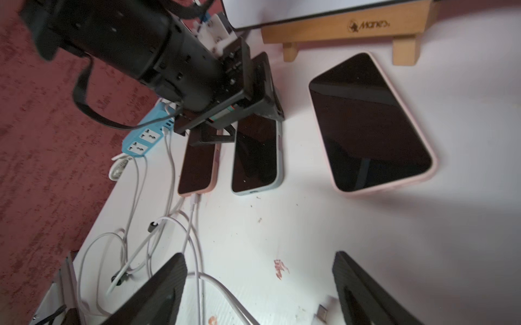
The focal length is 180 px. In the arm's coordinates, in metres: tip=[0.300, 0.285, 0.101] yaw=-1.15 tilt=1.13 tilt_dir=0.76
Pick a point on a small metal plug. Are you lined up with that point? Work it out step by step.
Small metal plug: pixel (324, 311)
Spot straight below the gripper: (315, 272)
Gap right in the image ≈ 0.002 m
Gap up in the image ≈ -0.025 m
Image right, in the arm's axes = (cos(yaw), sin(yaw)) = (cos(-1.15), sin(-1.15)) = (0.408, -0.913)
Image up, in the arm's axes = (-sin(yaw), cos(yaw)) = (0.913, 0.408)
Move = gap right × image right + gap up × image up = 0.002 × (0.408, -0.913) + (-0.025) × (0.913, 0.408) = (-0.022, -0.012) m
Target = tip + move = (0.300, 0.285) + (-0.022, -0.012) = (0.278, 0.273) m
Length of the move = √((-0.022)² + (-0.012)²) = 0.025 m
Lined up (within 0.02 m)? 0.025 ≥ 0.02, so no
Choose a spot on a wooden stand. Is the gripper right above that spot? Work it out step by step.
Wooden stand: pixel (349, 28)
Spot straight below the gripper: (315, 272)
Gap right in the image ≈ 0.084 m
Gap up in the image ≈ 0.182 m
Image right, in the arm's axes = (cos(yaw), sin(yaw)) = (cos(-1.15), sin(-1.15)) = (0.408, -0.913)
Image up, in the arm's axes = (-sin(yaw), cos(yaw)) = (0.913, 0.408)
Move = gap right × image right + gap up × image up = 0.084 × (0.408, -0.913) + 0.182 × (0.913, 0.408) = (0.200, -0.002) m
Target = tip + move = (0.300, 0.285) + (0.200, -0.002) = (0.500, 0.283) m
Length of the move = √(0.200² + (-0.002)²) = 0.200 m
Lined up (within 0.02 m)? 0.200 ≥ 0.02, so no
